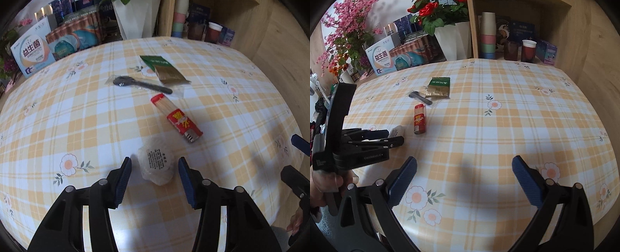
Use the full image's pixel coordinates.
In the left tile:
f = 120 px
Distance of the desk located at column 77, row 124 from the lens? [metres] 0.149 metres
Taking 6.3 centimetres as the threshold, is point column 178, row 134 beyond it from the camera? yes
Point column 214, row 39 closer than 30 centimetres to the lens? no
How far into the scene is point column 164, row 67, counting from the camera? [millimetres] 198 millimetres
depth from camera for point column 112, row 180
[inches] 2.9 inches
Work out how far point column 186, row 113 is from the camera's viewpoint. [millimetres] 166 millimetres
